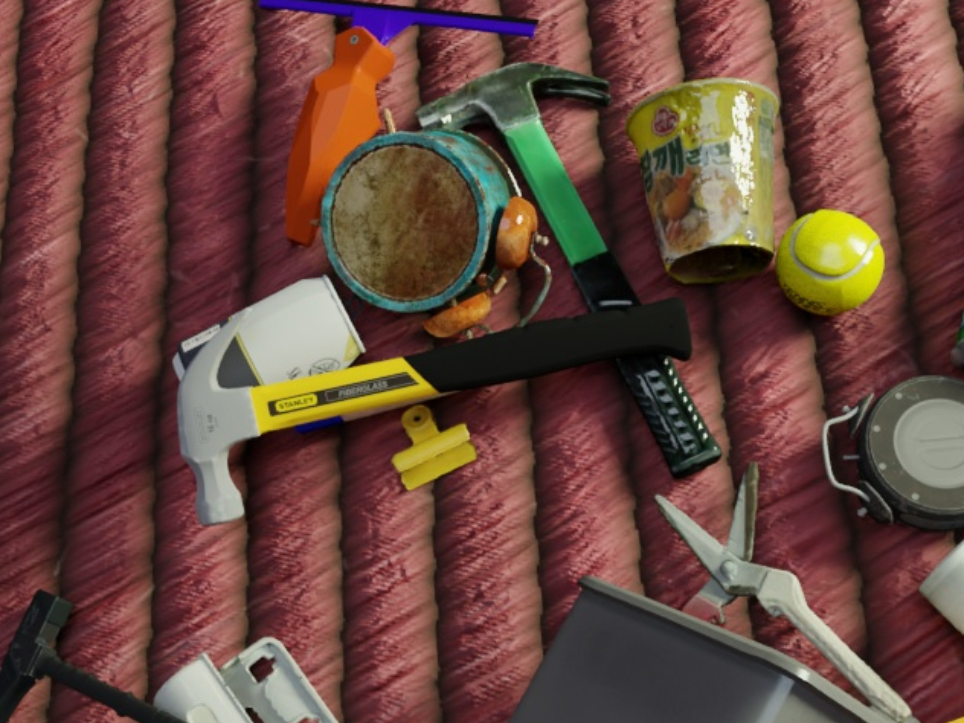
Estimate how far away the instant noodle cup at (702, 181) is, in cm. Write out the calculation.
Endpoints: (704, 78), (704, 284)
Real size ≈ 13.3 cm
Size in pixels = 284 - 78 = 206 px
Focal length ≈ 1400 px
Depth = focal length · real size / size in pixels = 1400 · 13.3 / 206 = 90.4 cm
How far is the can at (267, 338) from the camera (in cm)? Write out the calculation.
Endpoints: (176, 376), (341, 299)
Real size ≈ 11.9 cm
Size in pixels = √((341 - 176)² + (376 - 299)²) = 182 px
Depth = focal length · real size / size in pixels = 1400 · 11.9 / 182 = 91.5 cm
